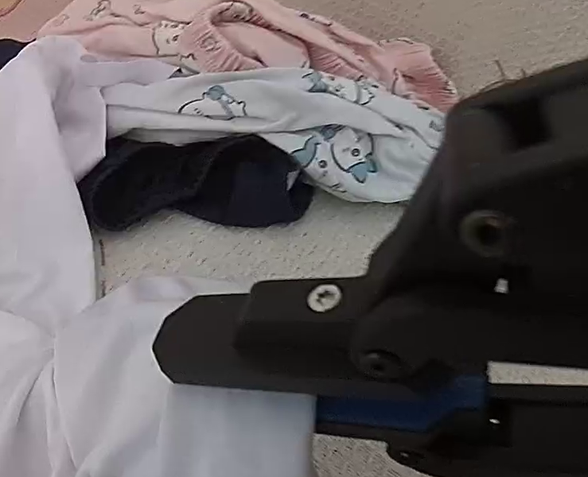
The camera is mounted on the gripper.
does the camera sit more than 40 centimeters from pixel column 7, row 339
no
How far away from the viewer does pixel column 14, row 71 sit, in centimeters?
22.6 centimeters
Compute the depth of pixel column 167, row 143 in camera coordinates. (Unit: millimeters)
250 millimeters
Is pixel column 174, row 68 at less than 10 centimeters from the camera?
no
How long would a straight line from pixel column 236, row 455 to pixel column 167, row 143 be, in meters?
0.190 meters
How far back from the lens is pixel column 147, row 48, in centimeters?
25.5 centimeters
